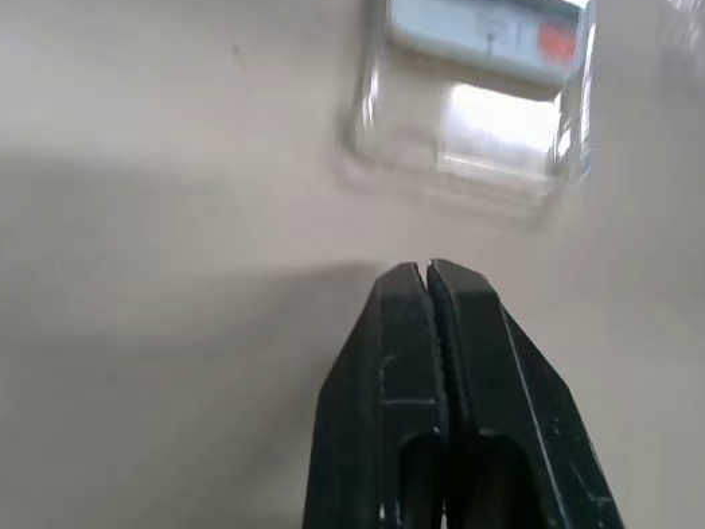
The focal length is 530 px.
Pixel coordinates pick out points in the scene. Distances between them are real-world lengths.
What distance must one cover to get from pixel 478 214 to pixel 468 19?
2.03 inches

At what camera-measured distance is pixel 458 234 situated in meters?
0.12

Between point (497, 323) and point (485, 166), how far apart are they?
2.50 inches

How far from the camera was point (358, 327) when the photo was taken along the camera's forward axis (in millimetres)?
74

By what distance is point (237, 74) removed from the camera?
0.389 ft

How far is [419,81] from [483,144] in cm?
2.2

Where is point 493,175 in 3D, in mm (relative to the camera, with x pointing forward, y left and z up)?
(125, -33, 21)

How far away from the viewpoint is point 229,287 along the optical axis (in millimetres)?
103

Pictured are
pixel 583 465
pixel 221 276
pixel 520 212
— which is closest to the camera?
pixel 583 465

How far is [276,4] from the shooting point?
0.410 ft

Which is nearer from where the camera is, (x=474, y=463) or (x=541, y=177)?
(x=474, y=463)

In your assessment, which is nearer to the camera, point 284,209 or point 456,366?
point 456,366

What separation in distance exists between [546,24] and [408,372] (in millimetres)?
114

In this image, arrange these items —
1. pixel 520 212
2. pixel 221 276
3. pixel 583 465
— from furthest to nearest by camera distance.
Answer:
1. pixel 520 212
2. pixel 221 276
3. pixel 583 465

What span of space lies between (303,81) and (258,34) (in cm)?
1.5

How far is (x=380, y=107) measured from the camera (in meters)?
0.12

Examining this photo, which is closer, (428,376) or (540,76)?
(428,376)

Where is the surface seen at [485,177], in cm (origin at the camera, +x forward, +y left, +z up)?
(12.5, -3.1, 2.1)

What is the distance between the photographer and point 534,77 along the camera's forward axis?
0.437 feet

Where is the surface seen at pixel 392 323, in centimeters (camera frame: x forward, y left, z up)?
(7.2, -0.5, -0.8)

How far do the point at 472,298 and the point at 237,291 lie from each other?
4.8 centimetres

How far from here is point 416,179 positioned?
121mm

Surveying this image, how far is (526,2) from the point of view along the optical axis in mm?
137
